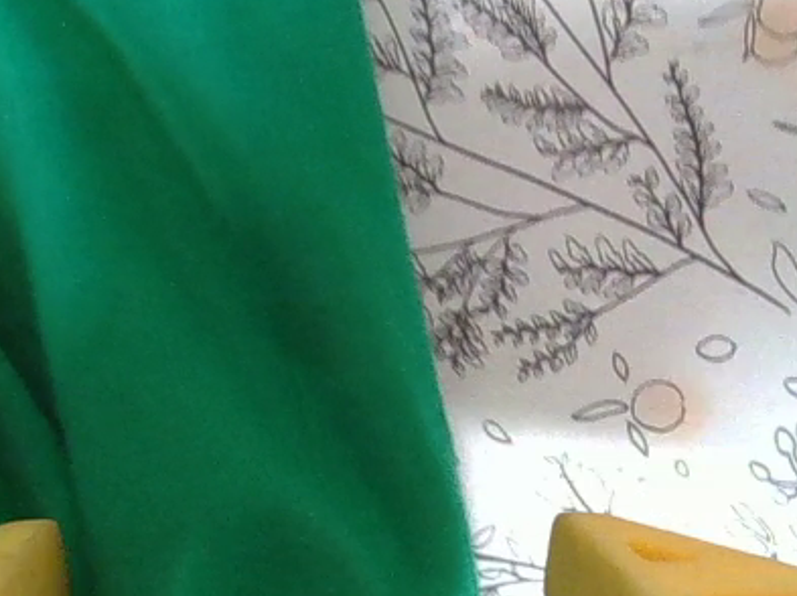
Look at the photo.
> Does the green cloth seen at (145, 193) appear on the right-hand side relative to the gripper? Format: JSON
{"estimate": false}
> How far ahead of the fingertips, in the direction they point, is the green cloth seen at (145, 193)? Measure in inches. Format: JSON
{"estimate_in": 1.5}
